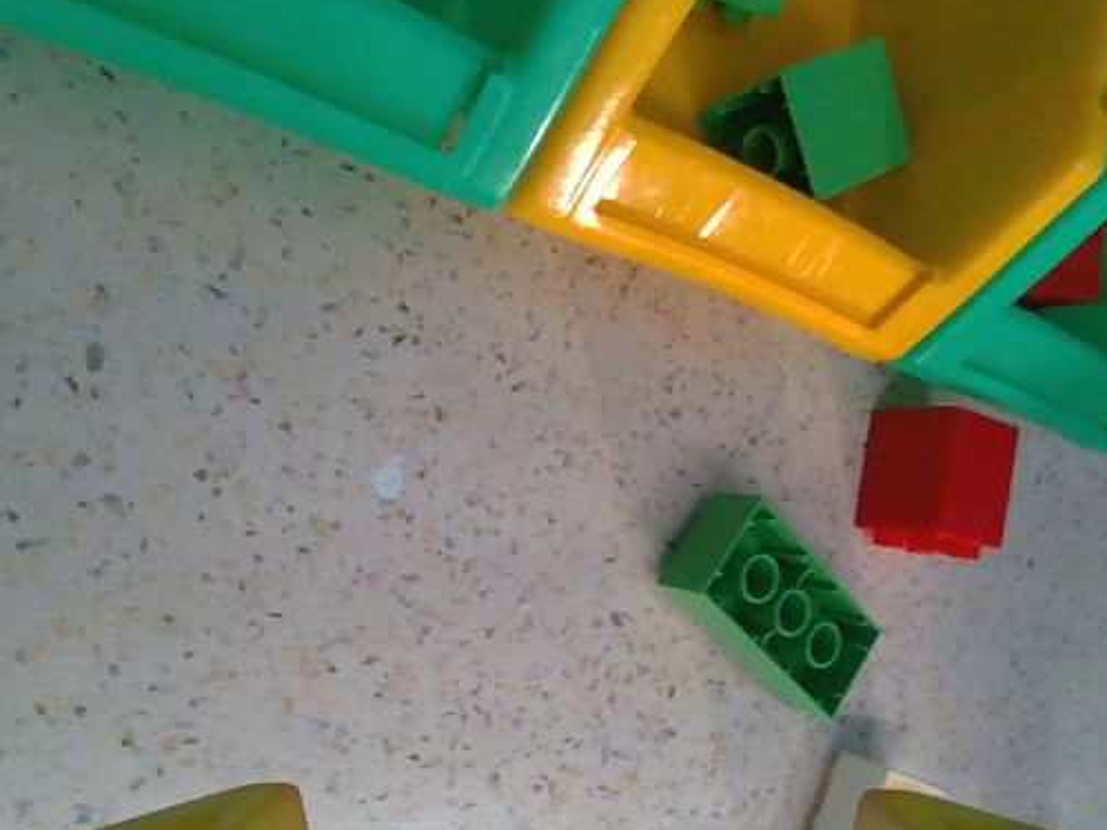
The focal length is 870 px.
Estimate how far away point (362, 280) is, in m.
0.191
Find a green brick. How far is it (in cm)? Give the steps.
Location: (739, 573)
Edge pixels: (728, 652), (815, 559)
Span in pixels = √((815 - 728)² + (652 - 559)²) = 127 px
Actual span ≈ 3.5 cm
Depth = focal length × actual span / span in pixels = 870 × 3.5 / 127 = 24.0 cm
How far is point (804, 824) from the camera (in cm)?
27.4
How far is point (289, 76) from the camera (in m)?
0.148
